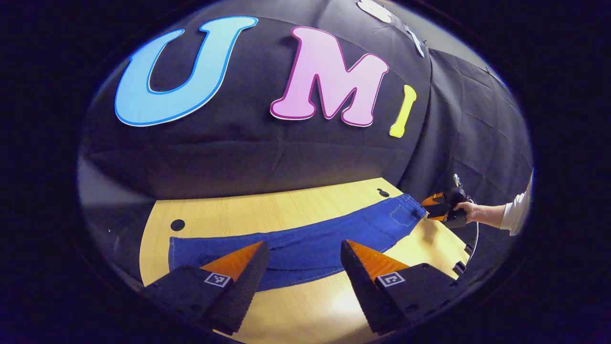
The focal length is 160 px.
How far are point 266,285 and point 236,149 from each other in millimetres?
384

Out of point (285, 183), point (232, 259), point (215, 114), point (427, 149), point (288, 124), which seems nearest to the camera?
point (232, 259)

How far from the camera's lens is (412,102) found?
480 millimetres

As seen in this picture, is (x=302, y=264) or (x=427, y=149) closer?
(x=302, y=264)

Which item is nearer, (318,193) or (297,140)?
(297,140)

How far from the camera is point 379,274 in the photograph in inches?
2.95

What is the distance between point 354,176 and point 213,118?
0.592 metres

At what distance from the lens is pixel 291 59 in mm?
247

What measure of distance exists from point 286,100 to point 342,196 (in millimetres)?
459

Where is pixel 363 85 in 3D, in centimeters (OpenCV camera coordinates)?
(16.8, -29.7, 35.1)

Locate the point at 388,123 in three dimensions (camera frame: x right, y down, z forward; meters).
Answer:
(0.325, -0.232, 0.507)

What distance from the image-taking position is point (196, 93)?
20.5 centimetres

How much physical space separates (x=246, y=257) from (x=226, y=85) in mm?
339

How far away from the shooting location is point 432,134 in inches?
26.78

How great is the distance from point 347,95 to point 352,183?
46.5 cm

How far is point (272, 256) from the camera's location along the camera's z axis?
0.326 m

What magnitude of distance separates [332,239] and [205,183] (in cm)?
43.3

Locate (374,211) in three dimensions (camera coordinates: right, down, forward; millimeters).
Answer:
(269, 161, 535)

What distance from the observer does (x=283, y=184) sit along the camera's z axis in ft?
1.728

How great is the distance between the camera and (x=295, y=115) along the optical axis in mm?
354

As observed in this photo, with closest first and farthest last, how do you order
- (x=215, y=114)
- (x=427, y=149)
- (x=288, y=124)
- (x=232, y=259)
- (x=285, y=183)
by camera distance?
(x=232, y=259), (x=215, y=114), (x=288, y=124), (x=285, y=183), (x=427, y=149)

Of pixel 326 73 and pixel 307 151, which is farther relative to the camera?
pixel 307 151

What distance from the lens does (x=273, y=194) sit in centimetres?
54.8
